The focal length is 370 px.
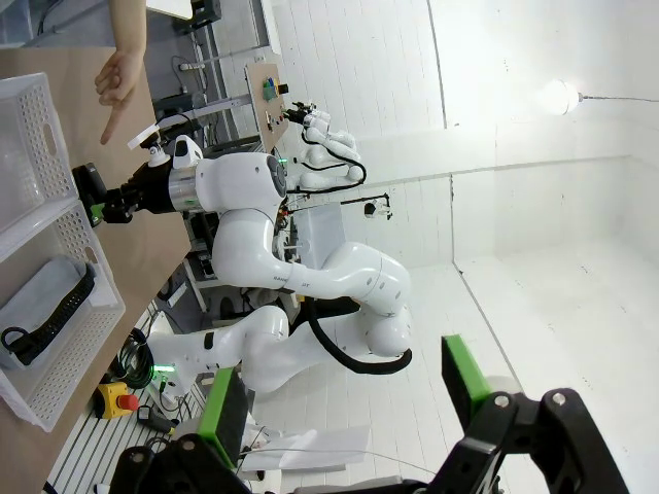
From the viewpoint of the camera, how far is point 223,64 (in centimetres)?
326.1

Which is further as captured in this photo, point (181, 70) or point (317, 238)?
point (181, 70)

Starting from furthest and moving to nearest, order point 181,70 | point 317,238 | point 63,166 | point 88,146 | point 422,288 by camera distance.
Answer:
point 422,288
point 181,70
point 317,238
point 88,146
point 63,166

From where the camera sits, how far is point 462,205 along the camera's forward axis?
3776 millimetres

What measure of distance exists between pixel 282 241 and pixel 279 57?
1.98 m

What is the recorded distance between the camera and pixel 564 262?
11.523ft

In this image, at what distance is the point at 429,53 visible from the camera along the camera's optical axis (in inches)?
122.94

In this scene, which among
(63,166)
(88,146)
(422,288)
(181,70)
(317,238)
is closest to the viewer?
(63,166)

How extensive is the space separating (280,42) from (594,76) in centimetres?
334.8

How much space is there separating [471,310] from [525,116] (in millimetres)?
2060

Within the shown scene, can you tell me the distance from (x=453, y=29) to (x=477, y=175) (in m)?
1.52

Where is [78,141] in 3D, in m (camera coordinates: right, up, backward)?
(-0.472, 0.219, -0.590)

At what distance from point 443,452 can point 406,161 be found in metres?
2.70

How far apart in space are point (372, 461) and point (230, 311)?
5.142 feet

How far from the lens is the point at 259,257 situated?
0.57 meters

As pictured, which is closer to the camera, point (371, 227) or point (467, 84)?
point (467, 84)

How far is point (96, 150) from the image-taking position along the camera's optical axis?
25.28 inches

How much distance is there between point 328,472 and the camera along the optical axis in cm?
206.3

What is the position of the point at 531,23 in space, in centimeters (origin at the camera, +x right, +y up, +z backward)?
(209.3, 232.7, -281.6)

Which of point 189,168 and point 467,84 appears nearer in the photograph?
point 189,168

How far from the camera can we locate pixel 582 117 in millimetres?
3162

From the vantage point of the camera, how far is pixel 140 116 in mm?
808

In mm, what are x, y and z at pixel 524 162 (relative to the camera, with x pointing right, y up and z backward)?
(2131, 982, -3483)
